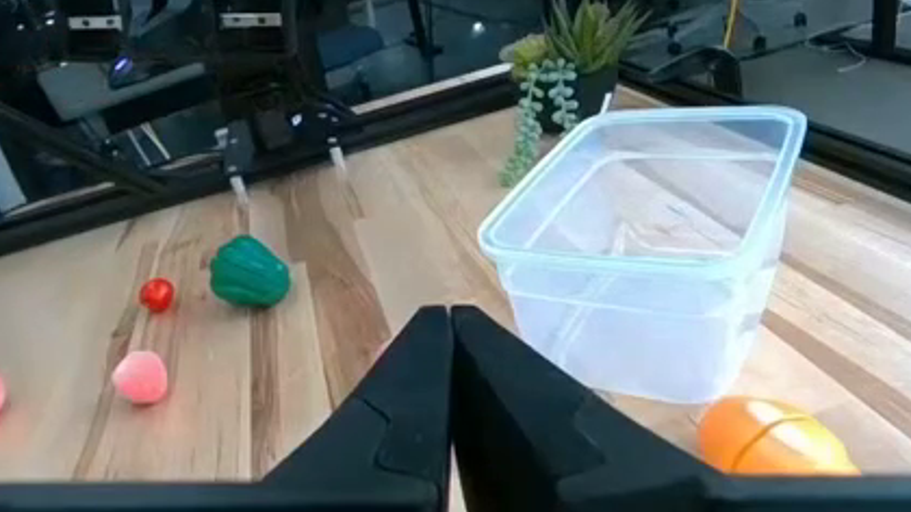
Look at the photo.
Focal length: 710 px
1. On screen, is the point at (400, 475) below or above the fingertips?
below
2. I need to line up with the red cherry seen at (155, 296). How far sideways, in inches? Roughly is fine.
left by 7 in
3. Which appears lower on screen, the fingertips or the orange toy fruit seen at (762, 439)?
the orange toy fruit seen at (762, 439)
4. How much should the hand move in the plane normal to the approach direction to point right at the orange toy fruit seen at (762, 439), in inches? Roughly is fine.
right by 5 in, down by 4 in
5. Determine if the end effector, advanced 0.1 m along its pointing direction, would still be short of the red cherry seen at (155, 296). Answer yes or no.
yes
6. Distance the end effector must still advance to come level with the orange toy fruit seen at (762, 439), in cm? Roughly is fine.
roughly 11 cm
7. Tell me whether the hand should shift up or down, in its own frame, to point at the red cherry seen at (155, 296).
down
